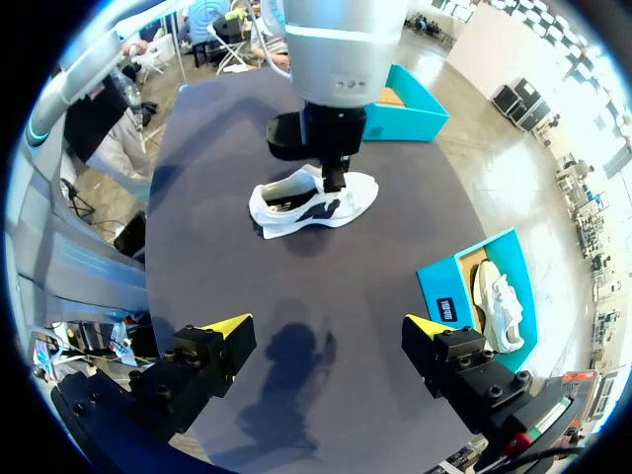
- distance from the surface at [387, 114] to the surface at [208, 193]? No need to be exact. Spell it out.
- five hundred thirteen millimetres
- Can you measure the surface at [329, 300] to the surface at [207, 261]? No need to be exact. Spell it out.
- two hundred seventy-eight millimetres
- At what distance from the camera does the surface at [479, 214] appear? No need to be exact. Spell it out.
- one thousand six hundred forty-seven millimetres
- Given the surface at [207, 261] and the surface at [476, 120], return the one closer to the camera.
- the surface at [207, 261]
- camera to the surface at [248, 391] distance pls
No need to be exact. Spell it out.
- three hundred twenty-six millimetres
